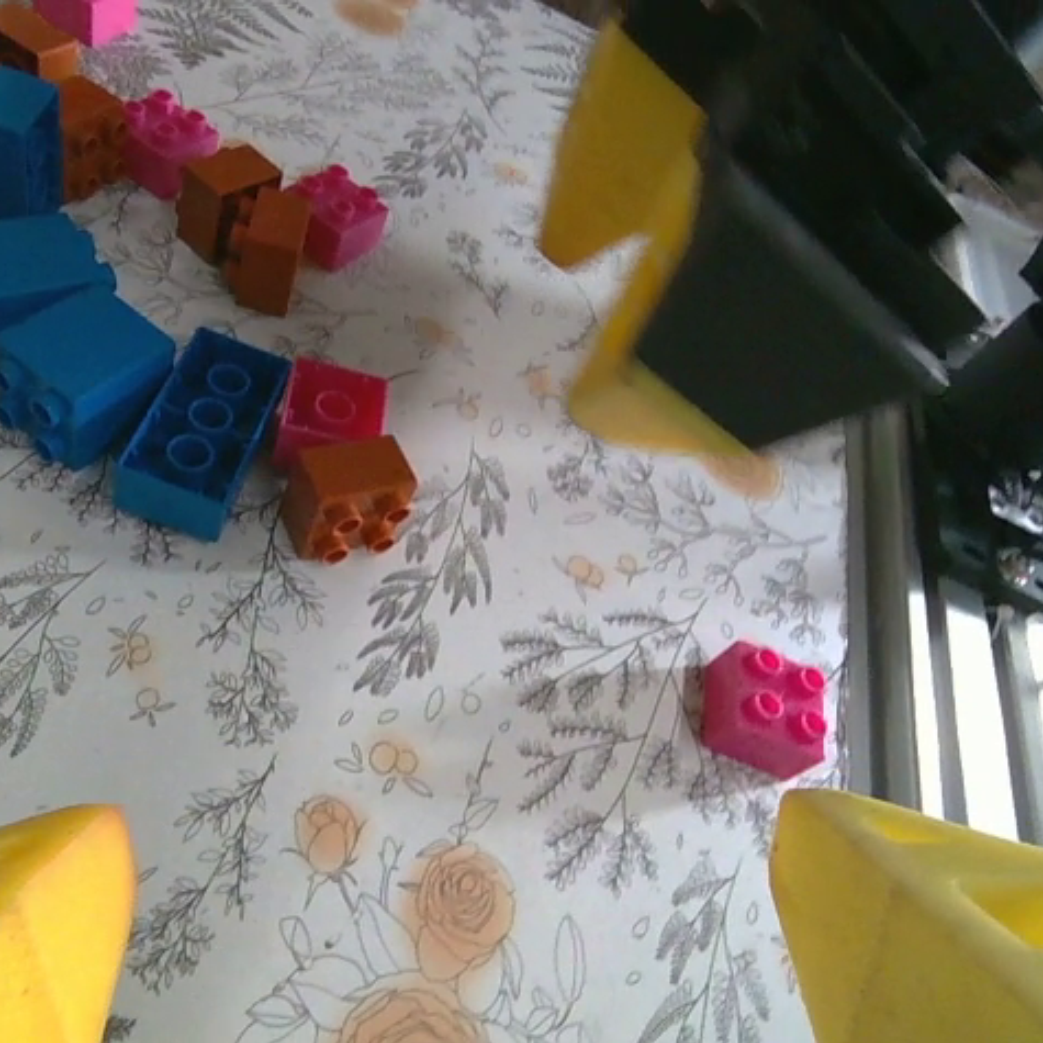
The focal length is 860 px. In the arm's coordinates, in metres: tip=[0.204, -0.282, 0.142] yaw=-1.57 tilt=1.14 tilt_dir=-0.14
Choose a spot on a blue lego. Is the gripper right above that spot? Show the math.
Blue lego: pixel (181, 470)
Going straight down, the gripper lands at: (284, 1023)
Error right in the picture ≈ -0.047 m
Error up in the picture ≈ 0.131 m
Picture right, in the arm's axes = (cos(yaw), sin(yaw)) = (cos(-1.57), sin(-1.57)) = (0.001, -1.000)
Picture up, in the arm's axes = (-sin(yaw), cos(yaw)) = (1.000, 0.001)
Move = error right × picture right + error up × picture up = -0.047 × (0.001, -1.000) + 0.131 × (1.000, 0.001) = (0.131, 0.047) m
Goal = tip + move = (0.204, -0.282) + (0.131, 0.047) = (0.335, -0.235) m
Distance to move = √(0.131² + 0.047²) = 0.139 m
Lined up (within 0.02 m)? 0.139 ≥ 0.02, so no
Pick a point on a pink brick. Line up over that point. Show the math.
Pink brick: pixel (763, 701)
Going straight down, the gripper lands at: (284, 1023)
Error right in the picture ≈ 0.135 m
Error up in the picture ≈ 0.090 m
Picture right, in the arm's axes = (cos(yaw), sin(yaw)) = (cos(-1.57), sin(-1.57)) = (0.001, -1.000)
Picture up, in the arm's axes = (-sin(yaw), cos(yaw)) = (1.000, 0.001)
Move = error right × picture right + error up × picture up = 0.135 × (0.001, -1.000) + 0.090 × (1.000, 0.001) = (0.090, -0.135) m
Goal = tip + move = (0.204, -0.282) + (0.090, -0.135) = (0.294, -0.417) m
Distance to move = √(0.090² + (-0.135)²) = 0.162 m
Lined up before moving (within 0.02 m)? 0.162 ≥ 0.02, so no
